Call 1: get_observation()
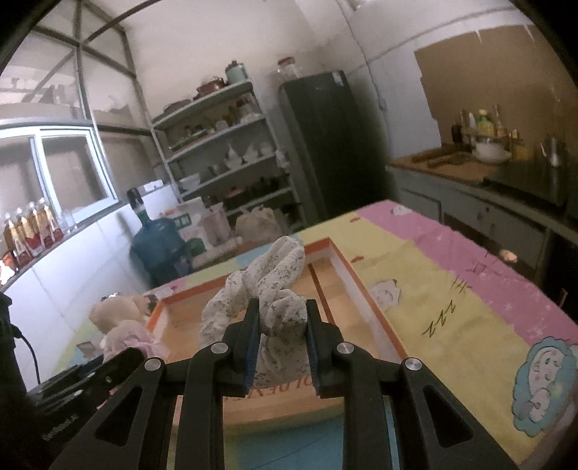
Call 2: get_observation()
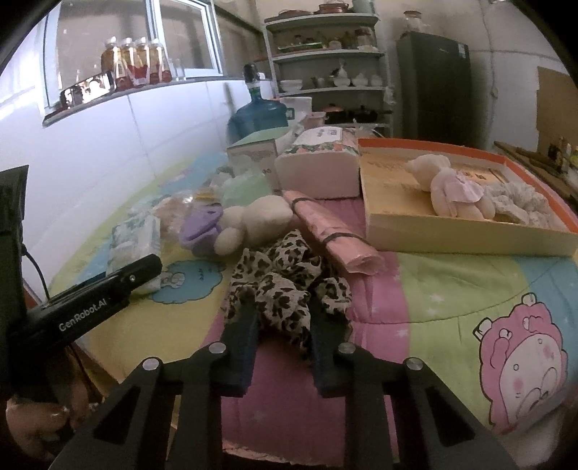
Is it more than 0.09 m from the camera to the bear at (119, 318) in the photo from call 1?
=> yep
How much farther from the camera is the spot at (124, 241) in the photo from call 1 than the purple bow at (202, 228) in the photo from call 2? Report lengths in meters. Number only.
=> 0.74
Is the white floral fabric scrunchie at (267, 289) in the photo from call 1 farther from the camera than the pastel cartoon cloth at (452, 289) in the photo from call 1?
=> nope
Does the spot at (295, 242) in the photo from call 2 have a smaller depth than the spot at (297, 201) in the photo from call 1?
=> yep
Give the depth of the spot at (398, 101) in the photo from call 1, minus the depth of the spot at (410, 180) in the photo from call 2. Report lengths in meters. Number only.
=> 1.00
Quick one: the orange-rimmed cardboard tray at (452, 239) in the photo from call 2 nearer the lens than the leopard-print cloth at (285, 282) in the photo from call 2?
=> nope
